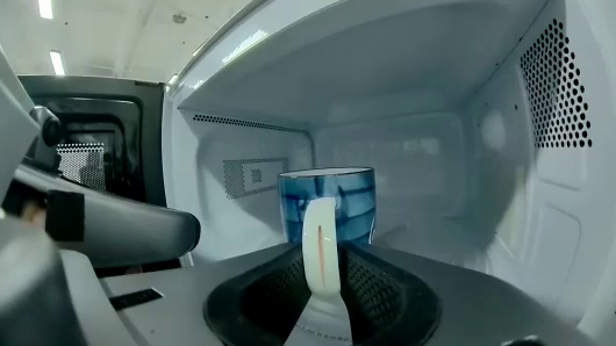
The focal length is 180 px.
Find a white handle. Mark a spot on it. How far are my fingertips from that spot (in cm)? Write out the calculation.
Where the fingertips would meet: pixel (320, 237), depth ≈ 10.7 cm
White handle: pixel (319, 218), depth ≈ 9.9 cm
Forward = object depth - fingertip depth = 9.9 - 10.7 = -0.8 cm
Right of the fingertips ≈ 0.0 cm
Down from the fingertips ≈ -1.5 cm
Distance = sqrt(forward^2 + right^2 + down^2) = sqrt((-0.8)^2 + 0.0^2 + (-1.5)^2) = 1.7 cm
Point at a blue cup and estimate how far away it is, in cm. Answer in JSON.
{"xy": [348, 185], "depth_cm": 10.8}
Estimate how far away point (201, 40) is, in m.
2.716
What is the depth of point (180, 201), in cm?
14.9
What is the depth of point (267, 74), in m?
0.115
